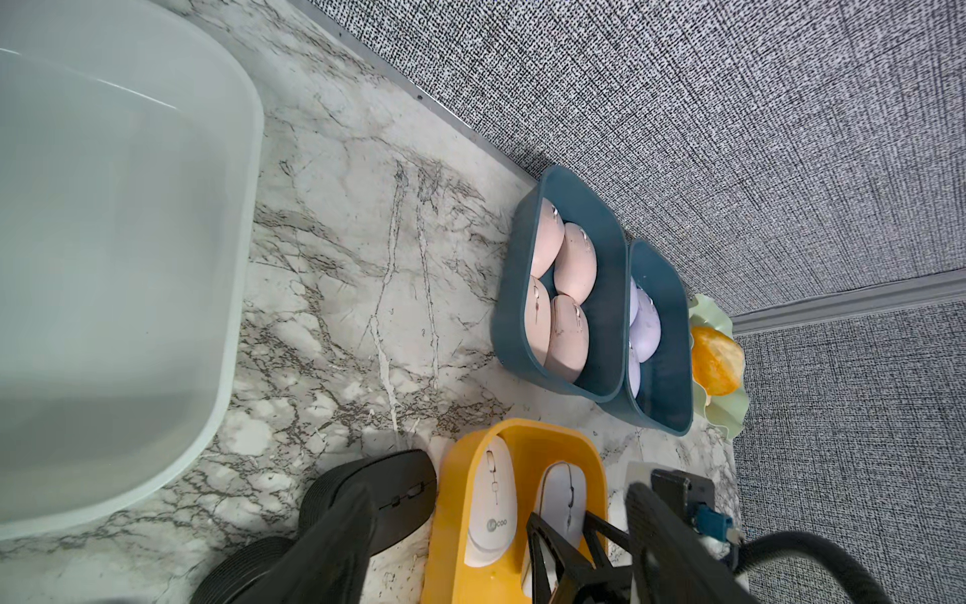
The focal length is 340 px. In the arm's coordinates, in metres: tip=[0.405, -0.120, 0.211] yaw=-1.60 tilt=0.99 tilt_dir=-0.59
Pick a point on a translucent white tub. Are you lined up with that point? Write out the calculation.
Translucent white tub: at (104, 261)
Where the gripper would land if lowered vertically: (319, 455)
Offset right in the picture: about -0.129 m
Offset up in the picture: about 0.104 m
Picture right, in the arm's axes = (cos(yaw), sin(yaw)) = (cos(-1.60), sin(-1.60)) = (-0.029, -1.000)
Picture up, in the arm's axes = (-sin(yaw), cos(yaw)) = (1.000, -0.029)
Move = offset right * picture right + offset up * picture up = -0.129 * (-0.029, -1.000) + 0.104 * (1.000, -0.029) = (0.108, 0.126) m
Target = tip + move = (0.405, -0.120) + (0.108, 0.126) = (0.513, 0.006) m
Distance to move = sqrt(0.108^2 + 0.126^2) = 0.166 m
Lined up (within 0.02 m)? 0.166 >= 0.02, so no
